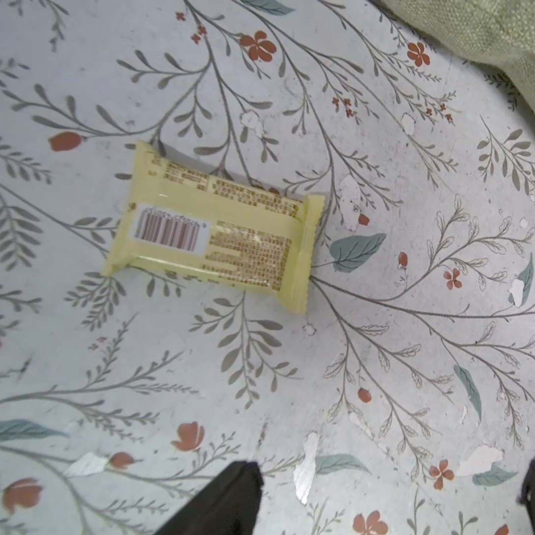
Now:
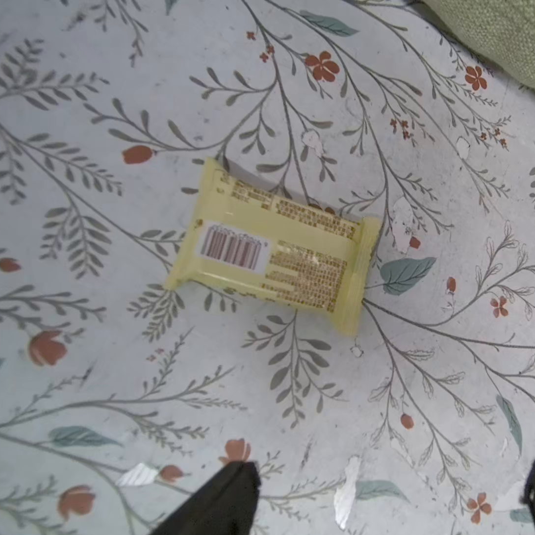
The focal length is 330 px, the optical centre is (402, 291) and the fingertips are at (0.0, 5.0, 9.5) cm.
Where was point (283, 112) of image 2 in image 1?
[219, 93]
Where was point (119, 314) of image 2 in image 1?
[56, 304]
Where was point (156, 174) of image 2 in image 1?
[86, 160]
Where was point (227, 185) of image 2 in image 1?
[159, 167]
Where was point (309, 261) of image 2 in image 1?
[251, 240]
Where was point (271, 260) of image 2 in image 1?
[211, 241]
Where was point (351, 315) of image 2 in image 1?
[300, 292]
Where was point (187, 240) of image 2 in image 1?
[121, 225]
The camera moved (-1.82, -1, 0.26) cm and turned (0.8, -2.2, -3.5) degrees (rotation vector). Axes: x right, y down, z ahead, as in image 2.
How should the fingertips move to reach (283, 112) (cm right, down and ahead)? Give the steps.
Same point in image 1: (219, 93)
Lens distortion: small
With the camera's turn undone = (219, 93) rotated by (-0.8, 2.2, 3.5) degrees = (248, 93)
Shift in x = 248 - 283 = -35 px
Pixels from centre = 248 - 402 = -154 px
Depth = (focal length * move right - pixels from centre * move ahead) / shift = (330 * (-1.82) - (-154) * 0.26) / (-35) = (-600.6 - (-40.04)) / (-35) = -560.56 / (-35) = 16.0 cm
Right of the camera ~ -5.7 cm
Down from the camera ~ -8.1 cm
Offset = (right, down, depth) - fingertips = (-5.7, -8.1, 16.0) - (0.0, 5.0, 9.5) = (-5.7, -13.1, 6.5) cm
Between the fingers? no
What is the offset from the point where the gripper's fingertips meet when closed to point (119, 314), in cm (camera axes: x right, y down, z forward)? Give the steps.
Same point in image 1: (56, 304)
Lens distortion: small
With the camera's turn undone = (56, 304) rotated by (-0.8, 2.2, 3.5) degrees = (81, 288)
Shift in x = 81 - 119 = -38 px
Pixels from centre = 81 - 402 = -321 px
Depth = (focal length * move right - pixels from centre * move ahead) / shift = (330 * (-1.82) - (-321) * 0.26) / (-38) = (-600.6 - (-83.46)) / (-38) = -517.14 / (-38) = 13.6 cm
Right of the camera = (x - centre x) * depth / focal length = (119 - 402) * 13.6 / 330 = -11.7 cm
Down from the camera = (y - centre y) * depth / focal length = (314 - 291) * 13.6 / 330 = 0.9 cm
Offset = (right, down, depth) - fingertips = (-11.7, 0.9, 13.6) - (0.0, 5.0, 9.5) = (-11.7, -4.1, 4.1) cm
Between the fingers? no
